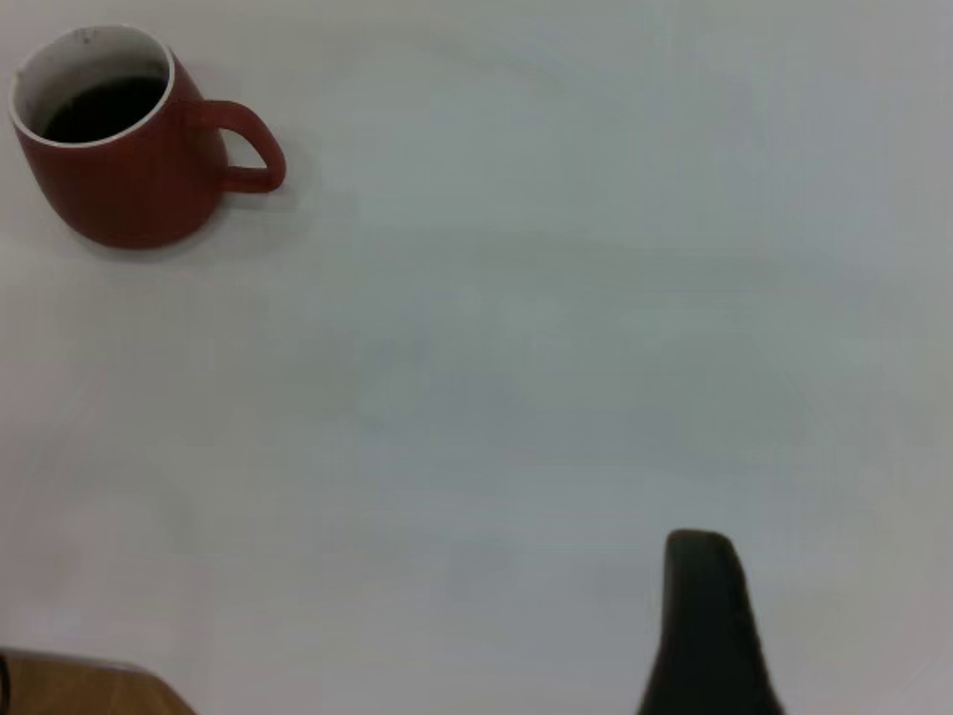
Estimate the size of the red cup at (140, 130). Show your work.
Real size ~ 11.6 cm
Edge pixels: (86, 27), (193, 230)
Apparent size = sqrt((193 - 86)**2 + (230 - 27)**2) = 229 px
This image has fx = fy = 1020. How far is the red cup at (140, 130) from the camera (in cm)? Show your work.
Distance = focal length * real size / apparent size = 1020 * 11.6 / 229 = 51.7 cm
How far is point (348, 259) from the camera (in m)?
0.56
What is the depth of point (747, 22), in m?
0.65
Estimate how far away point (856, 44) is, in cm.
64.4
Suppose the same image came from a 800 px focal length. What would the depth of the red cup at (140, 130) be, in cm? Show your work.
Distance = focal length * real size / apparent size = 800 * 11.6 / 229 = 40.5 cm
